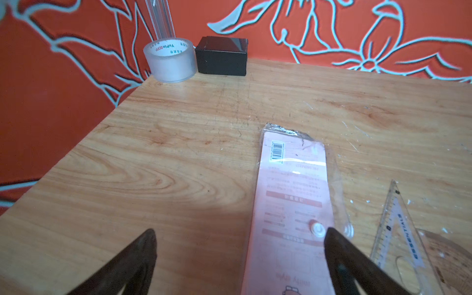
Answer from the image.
**Question:** What is the distance that the fingertips are from the ruler @ (399, 255) (centimetres)?
**Answer:** 16.4 centimetres

